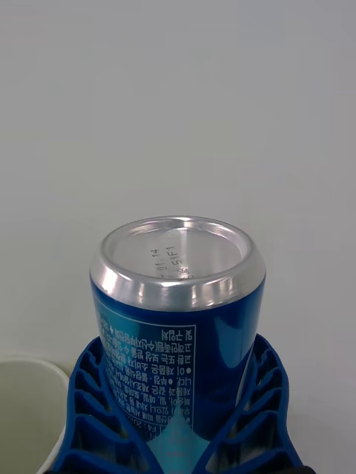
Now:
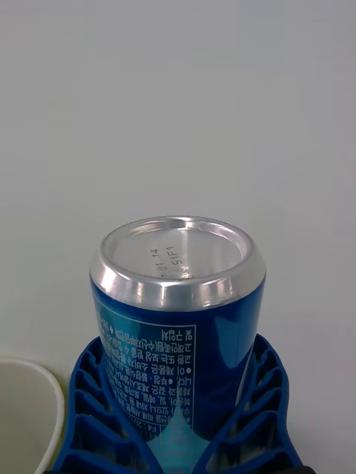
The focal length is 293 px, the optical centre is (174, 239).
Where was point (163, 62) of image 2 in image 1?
[149, 106]
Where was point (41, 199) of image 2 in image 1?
[47, 216]
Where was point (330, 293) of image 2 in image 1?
[286, 283]
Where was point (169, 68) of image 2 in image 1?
[154, 111]
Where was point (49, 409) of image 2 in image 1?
[58, 397]
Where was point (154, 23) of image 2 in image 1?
[141, 76]
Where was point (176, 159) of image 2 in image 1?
[162, 182]
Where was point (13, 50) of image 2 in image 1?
[22, 93]
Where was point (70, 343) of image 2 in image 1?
[74, 338]
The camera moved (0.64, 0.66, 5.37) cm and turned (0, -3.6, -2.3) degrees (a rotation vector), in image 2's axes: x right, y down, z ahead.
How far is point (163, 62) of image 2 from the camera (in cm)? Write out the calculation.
In image 1: (149, 106)
Lens distortion: small
With the camera's turn undone = (149, 106) rotated by (0, 3.6, 2.3) degrees = (173, 106)
Disparity in y = 106 - 62 = 44 px
Pixels from centre = 106 - 239 = -133 px
Depth = (focal length × move down - pixels from centre × move ahead) / disparity = (293 × 0.66 - (-133) × 5.37) / 44 = (193.38 - (-714.21)) / 44 = 907.59 / 44 = 20.6 cm
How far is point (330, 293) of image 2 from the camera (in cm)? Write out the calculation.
In image 1: (286, 283)
Lens distortion: small
With the camera's turn undone = (286, 283) rotated by (0, 3.6, 2.3) degrees = (306, 289)
Disparity in x = 306 - 330 = -24 px
Pixels from centre = 306 - 174 = 132 px
Depth = (focal length × move right - pixels from centre × move ahead) / disparity = (293 × 0.64 - 132 × 5.37) / (-24) = (187.52 - 708.84) / (-24) = -521.32 / (-24) = 21.7 cm
